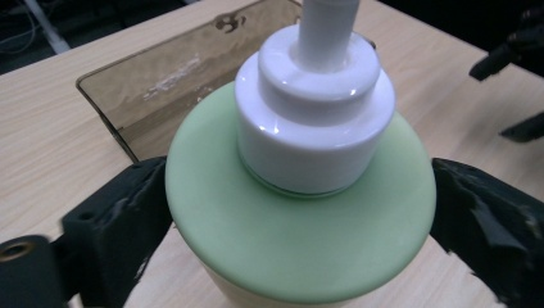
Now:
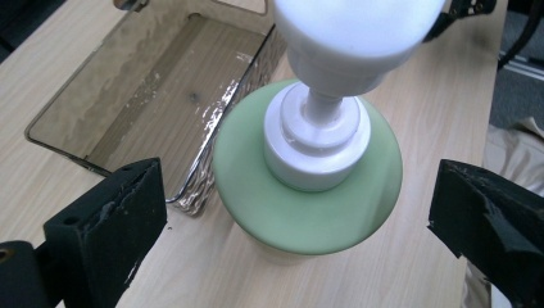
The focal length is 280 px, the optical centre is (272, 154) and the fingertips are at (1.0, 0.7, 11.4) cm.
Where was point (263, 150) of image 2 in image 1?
[236, 129]
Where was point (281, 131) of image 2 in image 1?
[256, 78]
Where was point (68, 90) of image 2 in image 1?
[132, 61]
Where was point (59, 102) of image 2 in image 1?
[119, 67]
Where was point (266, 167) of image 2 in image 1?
[237, 156]
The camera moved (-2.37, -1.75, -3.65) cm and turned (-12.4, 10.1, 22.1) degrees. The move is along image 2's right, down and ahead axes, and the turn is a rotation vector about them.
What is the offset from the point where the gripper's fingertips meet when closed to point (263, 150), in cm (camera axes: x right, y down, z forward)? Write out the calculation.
Match in image 1: (236, 129)
Lens distortion: small
Corrected for the turn = (236, 129) rotated by (12.4, -10.1, -22.1) degrees = (163, 92)
Parallax in x = 163 - 263 = -100 px
Pixels from centre = 163 - 272 = -109 px
Depth = (focal length * move right - pixels from centre * move ahead) / parallax = (280 * (-2.37) - (-109) * (-3.65)) / (-100) = (-663.6 - 397.85) / (-100) = -1061.45 / (-100) = 10.6 cm
Right of the camera = (x - centre x) * depth / focal length = (263 - 272) * 10.6 / 280 = -0.3 cm
Down from the camera = (y - centre y) * depth / focal length = (150 - 154) * 10.6 / 280 = -0.2 cm
From the fingertips = (right, down, depth) - fingertips = (-0.3, -0.2, 10.6) - (1.0, 0.7, 11.4) = (-1.3, -0.9, -0.8) cm
Is that point where the fingertips would close? maybe
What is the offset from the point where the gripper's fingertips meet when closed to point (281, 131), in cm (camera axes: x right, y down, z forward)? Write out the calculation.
Match in image 1: (256, 78)
Lens distortion: small
Corrected for the turn = (256, 78) rotated by (12.4, -10.1, -22.1) degrees = (159, 29)
Parallax in x = 159 - 281 = -122 px
Pixels from centre = 159 - 272 = -113 px
Depth = (focal length * move right - pixels from centre * move ahead) / parallax = (280 * (-2.37) - (-113) * (-3.65)) / (-122) = (-663.6 - 412.45) / (-122) = -1076.05 / (-122) = 8.8 cm
Right of the camera = (x - centre x) * depth / focal length = (281 - 272) * 8.8 / 280 = 0.3 cm
Down from the camera = (y - centre y) * depth / focal length = (131 - 154) * 8.8 / 280 = -0.7 cm
From the fingertips = (right, down, depth) - fingertips = (0.3, -0.7, 8.8) - (1.0, 0.7, 11.4) = (-0.7, -1.4, -2.6) cm
Is that point where the fingertips would close? no
